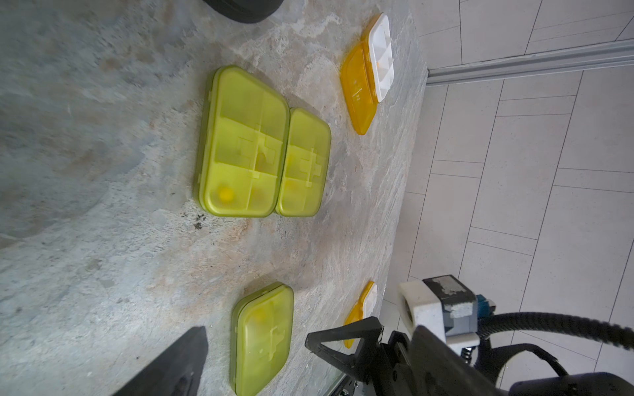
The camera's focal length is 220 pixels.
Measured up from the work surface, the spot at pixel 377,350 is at ten centimetres.
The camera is fifteen centimetres above the work surface.
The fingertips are eleven centimetres off the work surface.
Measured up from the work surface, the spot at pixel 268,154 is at two centimetres.
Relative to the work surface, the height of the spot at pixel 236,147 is two centimetres.
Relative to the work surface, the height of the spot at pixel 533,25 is eighteen centimetres.
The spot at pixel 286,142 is two centimetres above the work surface.
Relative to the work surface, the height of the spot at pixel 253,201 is two centimetres.
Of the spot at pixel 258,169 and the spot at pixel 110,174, the spot at pixel 110,174 is lower.
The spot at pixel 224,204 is two centimetres above the work surface.
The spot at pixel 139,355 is zero centimetres above the work surface.
